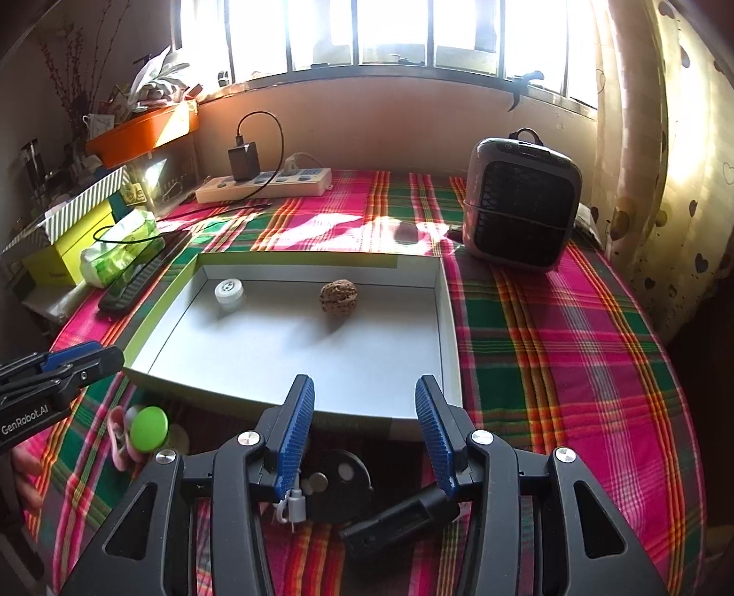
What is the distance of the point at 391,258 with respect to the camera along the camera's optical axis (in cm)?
24.6

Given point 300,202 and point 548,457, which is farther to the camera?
point 300,202

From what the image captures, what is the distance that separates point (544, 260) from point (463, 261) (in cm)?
9.0

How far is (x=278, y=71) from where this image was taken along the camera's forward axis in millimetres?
452

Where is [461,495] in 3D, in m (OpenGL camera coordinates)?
(0.026, -0.053, -0.062)

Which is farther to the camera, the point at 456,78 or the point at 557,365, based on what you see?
the point at 456,78

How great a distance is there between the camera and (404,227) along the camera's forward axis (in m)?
0.350

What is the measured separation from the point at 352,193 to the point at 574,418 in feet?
1.385

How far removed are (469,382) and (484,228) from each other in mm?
156

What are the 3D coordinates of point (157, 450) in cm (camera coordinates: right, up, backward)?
(-12.7, -9.1, -12.2)

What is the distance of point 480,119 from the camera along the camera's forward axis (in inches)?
17.60

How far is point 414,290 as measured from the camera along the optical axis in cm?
25.9

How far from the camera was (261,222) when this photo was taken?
1.230 feet

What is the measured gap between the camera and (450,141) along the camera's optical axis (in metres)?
0.488

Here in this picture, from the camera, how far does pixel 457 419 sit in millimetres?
86

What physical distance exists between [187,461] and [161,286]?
297 millimetres

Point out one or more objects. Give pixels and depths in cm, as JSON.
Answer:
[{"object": "box", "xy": [294, 343], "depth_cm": 21.9}, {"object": "white adapter", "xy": [296, 505], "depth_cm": 12.0}, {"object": "small heater", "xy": [522, 202], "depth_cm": 23.5}, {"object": "green cap", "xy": [149, 428], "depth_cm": 12.9}, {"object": "black disc", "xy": [339, 483], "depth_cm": 12.5}]

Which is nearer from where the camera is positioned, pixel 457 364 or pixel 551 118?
pixel 457 364
